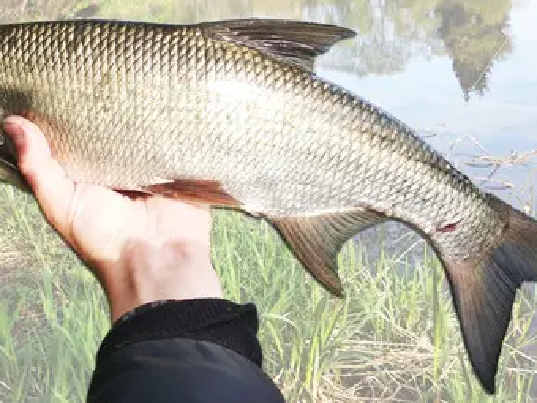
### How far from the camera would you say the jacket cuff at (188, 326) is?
76.9 cm.

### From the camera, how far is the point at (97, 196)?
88.9 cm.

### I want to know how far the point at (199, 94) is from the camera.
84.4 cm.

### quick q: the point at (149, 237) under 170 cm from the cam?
Yes.

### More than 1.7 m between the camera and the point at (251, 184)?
No.

